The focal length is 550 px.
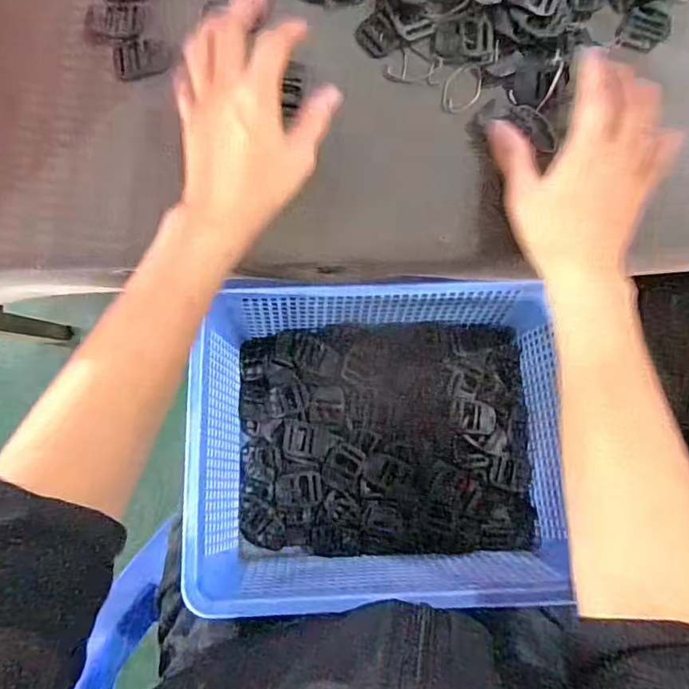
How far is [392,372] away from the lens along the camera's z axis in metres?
0.484

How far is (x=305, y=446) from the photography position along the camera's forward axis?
480 millimetres

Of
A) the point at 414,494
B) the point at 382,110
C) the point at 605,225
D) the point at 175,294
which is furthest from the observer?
the point at 414,494

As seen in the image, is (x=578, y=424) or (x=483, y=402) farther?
(x=483, y=402)

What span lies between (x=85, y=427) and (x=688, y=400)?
20.65 inches

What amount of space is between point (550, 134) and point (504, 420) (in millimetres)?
232

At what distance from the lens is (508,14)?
0.372 meters

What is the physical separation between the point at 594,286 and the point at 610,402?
6.7 cm

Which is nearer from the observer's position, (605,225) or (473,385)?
(605,225)

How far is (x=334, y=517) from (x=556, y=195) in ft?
1.001

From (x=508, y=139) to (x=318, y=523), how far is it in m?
0.333

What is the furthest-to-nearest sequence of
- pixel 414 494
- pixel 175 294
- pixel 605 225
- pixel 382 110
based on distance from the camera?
pixel 414 494 → pixel 382 110 → pixel 605 225 → pixel 175 294

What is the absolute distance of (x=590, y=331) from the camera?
0.328 meters

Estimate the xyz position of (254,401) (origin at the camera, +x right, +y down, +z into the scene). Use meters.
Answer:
(-0.082, 0.051, 0.495)

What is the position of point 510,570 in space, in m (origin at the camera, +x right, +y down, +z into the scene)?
(0.122, 0.167, 0.422)

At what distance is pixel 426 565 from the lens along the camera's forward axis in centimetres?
43.4

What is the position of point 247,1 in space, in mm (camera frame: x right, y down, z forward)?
(-59, -210, 323)

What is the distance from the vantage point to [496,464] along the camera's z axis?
475 millimetres

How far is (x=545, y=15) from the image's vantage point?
1.227ft

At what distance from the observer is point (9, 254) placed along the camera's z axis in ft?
1.154

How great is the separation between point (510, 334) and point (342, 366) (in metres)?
0.155

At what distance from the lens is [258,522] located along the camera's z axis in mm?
470
